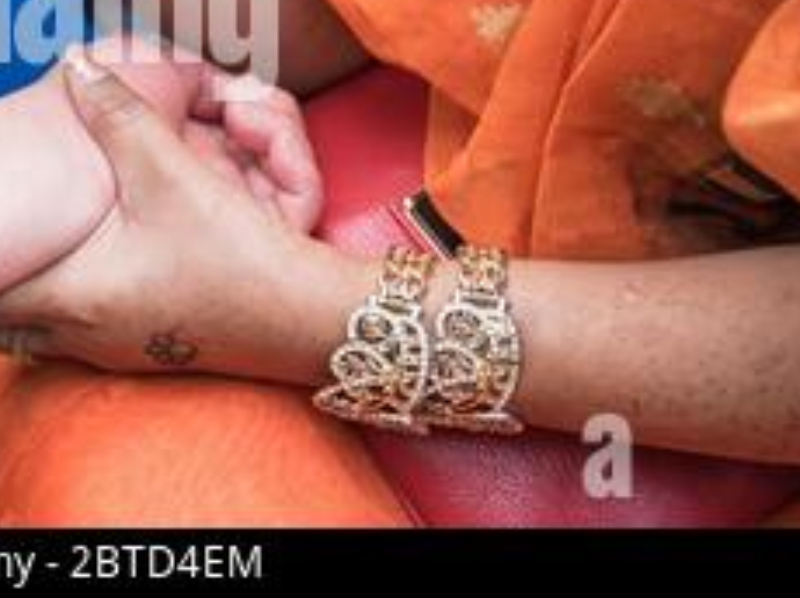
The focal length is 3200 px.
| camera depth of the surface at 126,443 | 80.4 centimetres. |
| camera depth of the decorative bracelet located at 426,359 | 79.0 centimetres. |
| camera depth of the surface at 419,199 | 82.7 centimetres. |
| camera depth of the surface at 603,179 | 79.5 centimetres. |
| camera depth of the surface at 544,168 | 79.4 centimetres. |
